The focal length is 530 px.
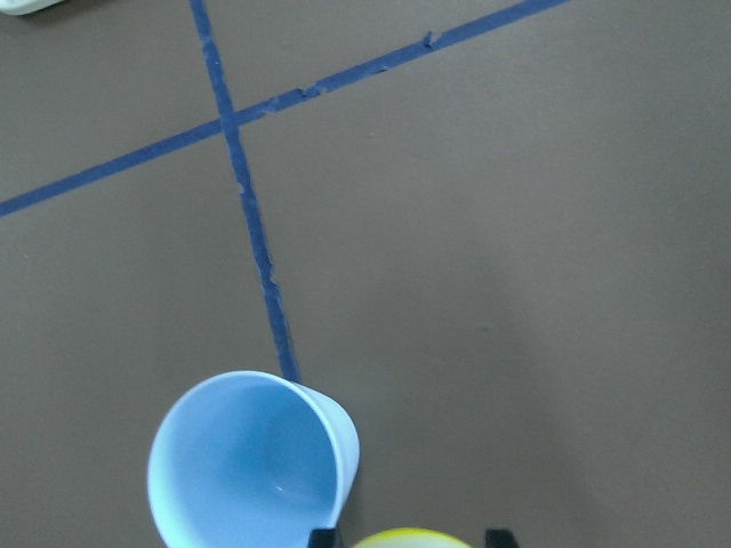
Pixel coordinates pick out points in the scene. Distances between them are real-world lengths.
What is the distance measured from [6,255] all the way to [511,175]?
12.45 inches

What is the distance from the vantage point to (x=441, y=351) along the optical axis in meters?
0.28

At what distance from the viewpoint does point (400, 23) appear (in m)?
0.32

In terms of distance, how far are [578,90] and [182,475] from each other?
27.5 centimetres

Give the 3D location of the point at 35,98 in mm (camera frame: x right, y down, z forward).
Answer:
(-224, -118, 356)

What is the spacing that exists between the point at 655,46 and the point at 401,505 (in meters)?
0.28

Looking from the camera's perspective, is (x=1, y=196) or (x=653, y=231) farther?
(x=1, y=196)

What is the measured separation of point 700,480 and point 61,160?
1.326ft

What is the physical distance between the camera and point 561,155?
0.927 ft

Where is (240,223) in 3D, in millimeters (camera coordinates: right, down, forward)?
(-74, -29, 311)

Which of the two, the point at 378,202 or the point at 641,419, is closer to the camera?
the point at 641,419

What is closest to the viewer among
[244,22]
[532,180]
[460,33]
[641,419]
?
[641,419]

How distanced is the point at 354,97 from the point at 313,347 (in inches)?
5.82

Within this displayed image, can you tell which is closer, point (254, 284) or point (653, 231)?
point (653, 231)

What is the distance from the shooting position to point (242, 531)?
241 mm

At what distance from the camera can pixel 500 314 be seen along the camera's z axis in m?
0.27

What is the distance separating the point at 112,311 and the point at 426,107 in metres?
0.22

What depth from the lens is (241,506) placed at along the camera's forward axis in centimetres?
25.0

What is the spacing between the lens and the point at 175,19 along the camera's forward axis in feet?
1.14

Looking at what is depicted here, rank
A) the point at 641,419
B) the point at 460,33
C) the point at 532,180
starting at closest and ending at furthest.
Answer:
the point at 641,419, the point at 532,180, the point at 460,33

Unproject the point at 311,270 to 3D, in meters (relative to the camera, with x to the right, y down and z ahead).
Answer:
(-0.031, -0.001, 0.297)

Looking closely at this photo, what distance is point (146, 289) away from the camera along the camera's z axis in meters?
0.31

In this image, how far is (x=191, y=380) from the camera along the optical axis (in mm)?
298
